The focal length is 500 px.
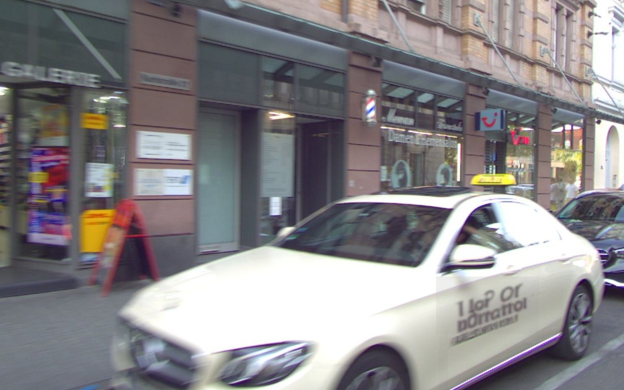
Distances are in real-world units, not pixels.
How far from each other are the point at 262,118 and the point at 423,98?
22.5ft

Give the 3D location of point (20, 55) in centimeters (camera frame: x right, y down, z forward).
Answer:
(-338, -155, 556)

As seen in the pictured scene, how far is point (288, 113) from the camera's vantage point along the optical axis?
28.2ft

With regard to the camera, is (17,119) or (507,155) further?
(507,155)

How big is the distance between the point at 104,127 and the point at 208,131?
5.99ft

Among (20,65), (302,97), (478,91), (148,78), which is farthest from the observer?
(478,91)

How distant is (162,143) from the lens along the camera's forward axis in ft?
22.5

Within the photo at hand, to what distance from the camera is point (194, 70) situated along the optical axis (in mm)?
7186

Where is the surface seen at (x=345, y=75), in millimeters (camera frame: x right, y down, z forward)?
(616, -2182, 9505)

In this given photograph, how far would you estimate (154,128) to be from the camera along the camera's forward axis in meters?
6.75

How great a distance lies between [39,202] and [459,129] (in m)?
9.90

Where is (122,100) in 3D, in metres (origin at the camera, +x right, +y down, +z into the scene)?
(-2.47, -1.19, 6.37)

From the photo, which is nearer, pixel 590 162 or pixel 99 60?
pixel 99 60

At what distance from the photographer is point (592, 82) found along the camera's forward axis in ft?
63.3

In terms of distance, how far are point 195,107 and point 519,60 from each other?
438 inches

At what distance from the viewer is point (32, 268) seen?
6.24 m

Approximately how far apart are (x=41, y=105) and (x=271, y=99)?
3.90 meters

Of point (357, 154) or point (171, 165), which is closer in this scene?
point (171, 165)

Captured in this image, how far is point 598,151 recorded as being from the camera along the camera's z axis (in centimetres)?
1945

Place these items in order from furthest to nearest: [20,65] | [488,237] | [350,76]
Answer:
[350,76]
[20,65]
[488,237]

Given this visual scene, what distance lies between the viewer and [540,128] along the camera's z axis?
15.8 metres

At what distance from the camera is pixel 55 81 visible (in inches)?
242

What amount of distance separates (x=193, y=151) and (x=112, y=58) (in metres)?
1.65
